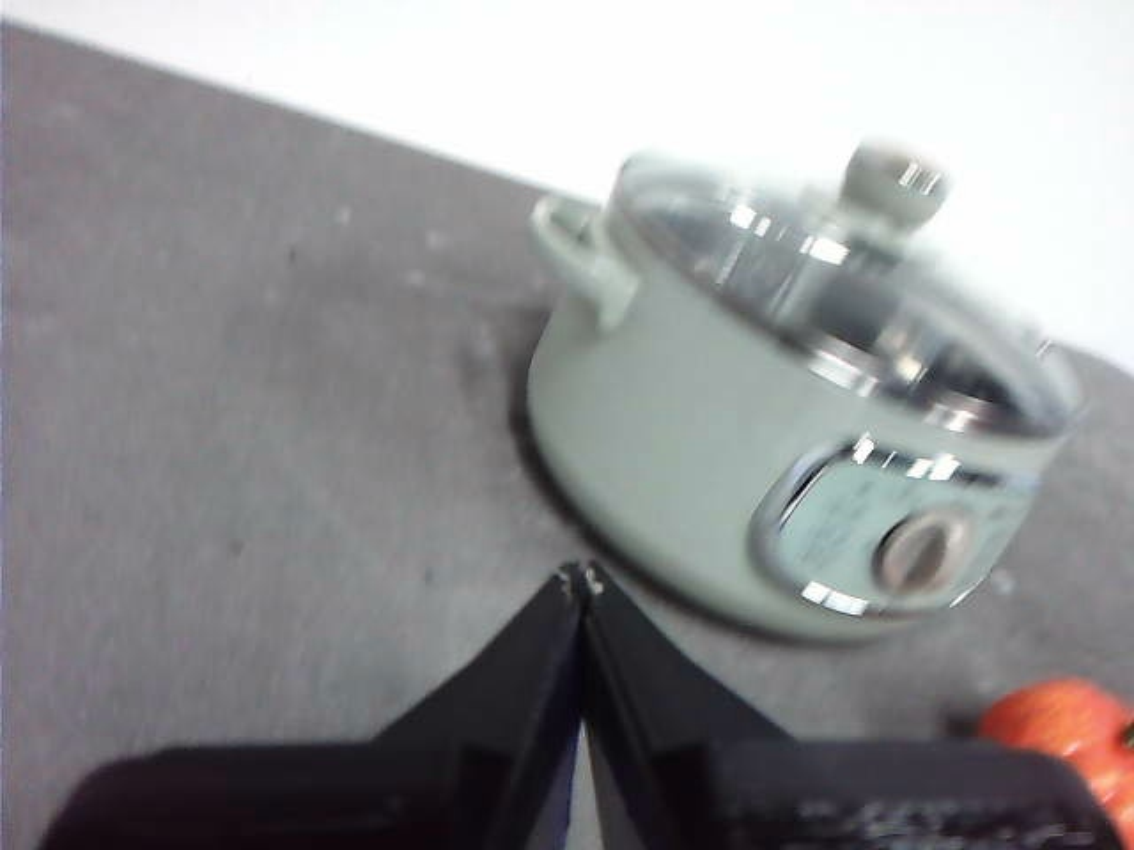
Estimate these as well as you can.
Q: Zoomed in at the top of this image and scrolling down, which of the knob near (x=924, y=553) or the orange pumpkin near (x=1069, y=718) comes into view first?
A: the knob
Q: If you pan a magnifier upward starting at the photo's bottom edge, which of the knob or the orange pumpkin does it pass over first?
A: the orange pumpkin
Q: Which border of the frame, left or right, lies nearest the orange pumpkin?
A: right
